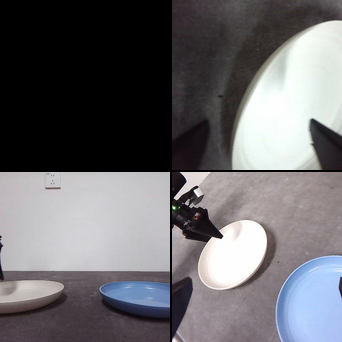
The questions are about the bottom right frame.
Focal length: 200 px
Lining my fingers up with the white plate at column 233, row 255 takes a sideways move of 8.3 cm to the left.
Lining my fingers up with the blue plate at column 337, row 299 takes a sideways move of 12.6 cm to the right.
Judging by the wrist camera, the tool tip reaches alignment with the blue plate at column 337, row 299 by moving down.
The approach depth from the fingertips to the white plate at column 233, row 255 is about 35.7 cm.
